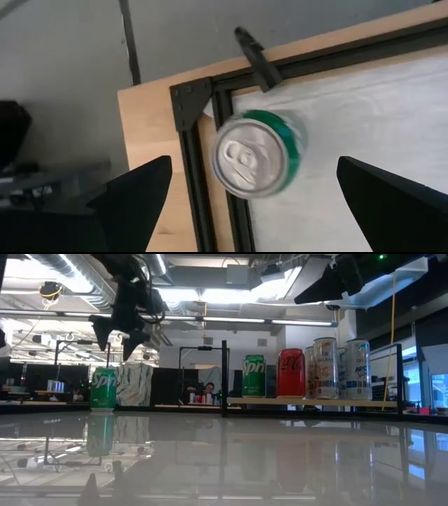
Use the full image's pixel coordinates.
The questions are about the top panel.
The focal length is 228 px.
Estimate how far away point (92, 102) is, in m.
1.513
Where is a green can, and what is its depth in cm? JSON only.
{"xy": [256, 155], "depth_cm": 14.0}
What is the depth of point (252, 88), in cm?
26.4
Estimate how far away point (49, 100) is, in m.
1.702
